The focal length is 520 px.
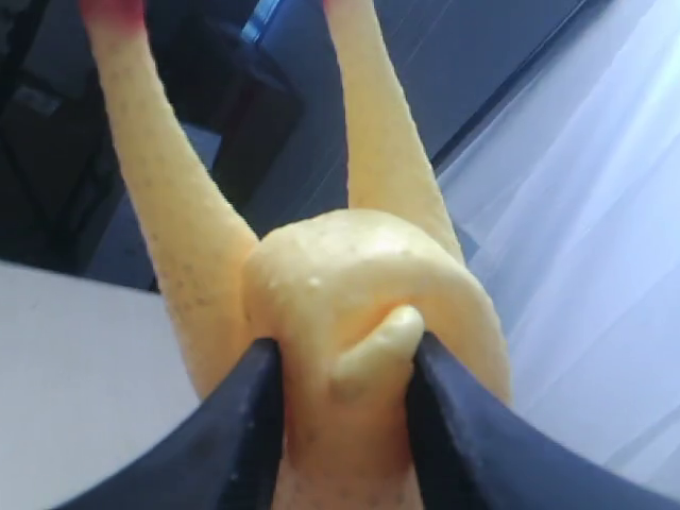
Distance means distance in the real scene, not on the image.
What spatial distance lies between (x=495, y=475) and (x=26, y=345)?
2.247ft

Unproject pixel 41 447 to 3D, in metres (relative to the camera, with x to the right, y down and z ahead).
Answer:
(-0.300, 0.217, 0.535)

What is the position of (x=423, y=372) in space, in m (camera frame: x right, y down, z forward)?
(0.015, 0.025, 0.095)

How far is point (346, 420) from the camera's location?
0.097m

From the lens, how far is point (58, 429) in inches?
22.12

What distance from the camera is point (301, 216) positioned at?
1.619 metres

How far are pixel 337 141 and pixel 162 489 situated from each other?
1552 millimetres

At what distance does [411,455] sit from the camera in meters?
0.089

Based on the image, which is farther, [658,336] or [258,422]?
[658,336]

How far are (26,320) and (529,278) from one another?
2.198 feet

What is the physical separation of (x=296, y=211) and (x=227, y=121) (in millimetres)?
371

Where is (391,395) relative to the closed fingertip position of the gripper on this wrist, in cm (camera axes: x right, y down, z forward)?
(0.9, -0.3, -2.0)

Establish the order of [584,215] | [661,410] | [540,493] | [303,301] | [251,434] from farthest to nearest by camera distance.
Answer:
[584,215]
[661,410]
[303,301]
[251,434]
[540,493]

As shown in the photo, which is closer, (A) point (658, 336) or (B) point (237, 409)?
(B) point (237, 409)

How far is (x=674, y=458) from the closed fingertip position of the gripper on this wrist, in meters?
0.598

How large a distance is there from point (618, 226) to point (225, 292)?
0.683 meters

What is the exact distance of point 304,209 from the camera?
1.615m

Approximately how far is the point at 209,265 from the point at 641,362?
633 mm

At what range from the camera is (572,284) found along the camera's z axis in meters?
0.704

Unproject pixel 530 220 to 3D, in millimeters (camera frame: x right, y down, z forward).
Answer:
(288, -20, 789)

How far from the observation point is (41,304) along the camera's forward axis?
684 mm

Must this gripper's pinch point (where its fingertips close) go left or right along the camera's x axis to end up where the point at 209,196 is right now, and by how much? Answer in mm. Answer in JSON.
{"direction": "left", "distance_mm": 33}

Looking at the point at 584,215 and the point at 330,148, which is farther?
the point at 330,148

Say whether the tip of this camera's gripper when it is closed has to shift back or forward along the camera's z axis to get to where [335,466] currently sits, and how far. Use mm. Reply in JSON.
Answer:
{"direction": "back", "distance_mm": 22}

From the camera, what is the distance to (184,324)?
121 millimetres

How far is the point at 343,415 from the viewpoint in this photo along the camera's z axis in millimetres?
97

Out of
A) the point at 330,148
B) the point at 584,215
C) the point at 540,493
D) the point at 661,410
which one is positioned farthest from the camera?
the point at 330,148
